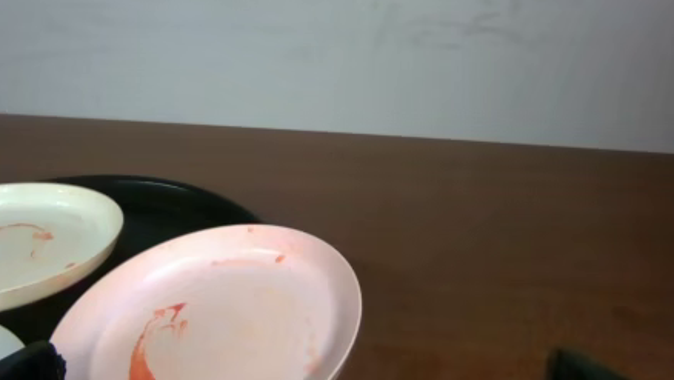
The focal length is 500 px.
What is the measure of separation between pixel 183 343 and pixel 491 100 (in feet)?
1.48

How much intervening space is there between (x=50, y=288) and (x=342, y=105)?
0.40m

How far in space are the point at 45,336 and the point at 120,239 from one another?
107 mm

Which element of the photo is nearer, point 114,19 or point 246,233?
point 246,233

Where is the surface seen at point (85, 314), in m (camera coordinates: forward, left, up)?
(0.302, 0.158, -0.079)

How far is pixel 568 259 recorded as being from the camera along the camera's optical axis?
422 mm

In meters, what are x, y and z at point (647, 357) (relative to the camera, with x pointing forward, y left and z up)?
(0.333, -0.197, -0.107)

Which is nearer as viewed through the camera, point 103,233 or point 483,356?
point 483,356

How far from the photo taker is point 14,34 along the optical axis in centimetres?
58.5

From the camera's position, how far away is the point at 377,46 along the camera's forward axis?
57.4cm

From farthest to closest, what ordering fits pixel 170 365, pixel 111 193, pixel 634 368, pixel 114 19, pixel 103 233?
pixel 114 19, pixel 111 193, pixel 103 233, pixel 634 368, pixel 170 365

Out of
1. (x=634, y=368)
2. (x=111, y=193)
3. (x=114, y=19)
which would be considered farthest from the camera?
(x=114, y=19)

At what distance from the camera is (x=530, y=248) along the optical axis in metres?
0.43

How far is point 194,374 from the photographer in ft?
0.91

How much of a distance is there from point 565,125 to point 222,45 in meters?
0.42

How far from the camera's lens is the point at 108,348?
29.2 centimetres

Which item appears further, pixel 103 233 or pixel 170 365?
pixel 103 233

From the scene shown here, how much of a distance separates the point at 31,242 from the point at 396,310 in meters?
0.28

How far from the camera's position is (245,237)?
36.3 cm

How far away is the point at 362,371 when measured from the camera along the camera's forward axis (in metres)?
0.31

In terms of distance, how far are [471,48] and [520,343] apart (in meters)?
0.35

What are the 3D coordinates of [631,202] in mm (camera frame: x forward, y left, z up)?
(511, -288, -12)

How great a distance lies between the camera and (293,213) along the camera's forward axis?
1.515 ft
